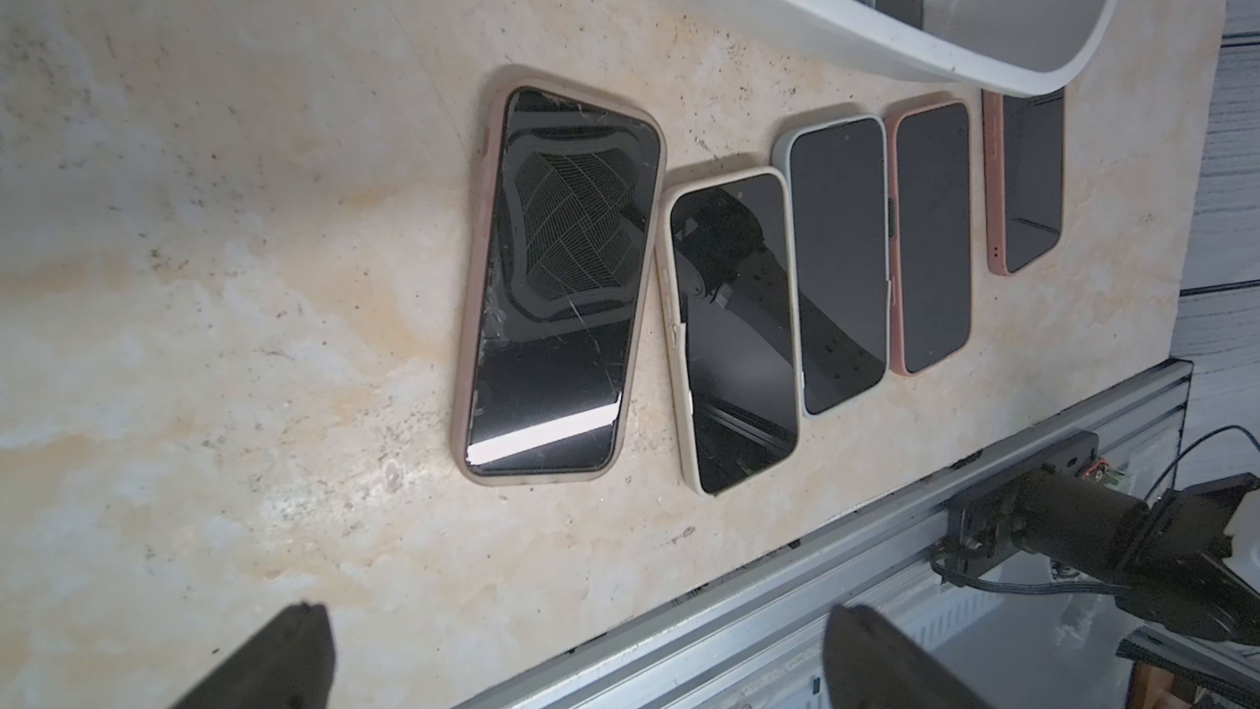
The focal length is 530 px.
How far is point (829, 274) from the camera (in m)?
0.289
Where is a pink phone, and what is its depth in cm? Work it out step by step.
Position in the image: (927, 132)
Endpoints: (926, 106), (932, 364)
Apparent size = sqrt((932 - 926)^2 + (364 - 106)^2) = 258 px
Actual size: about 14.8 cm
Distance from the camera = focal length * actual size / apparent size = 530 * 14.8 / 258 = 30.4 cm
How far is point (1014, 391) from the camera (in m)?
0.407
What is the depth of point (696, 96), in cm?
24.6
